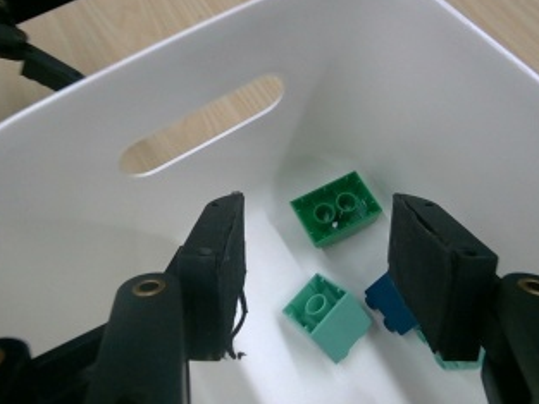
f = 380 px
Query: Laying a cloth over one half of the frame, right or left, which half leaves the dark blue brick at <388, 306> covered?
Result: right
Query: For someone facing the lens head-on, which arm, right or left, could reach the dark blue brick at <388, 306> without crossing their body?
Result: left
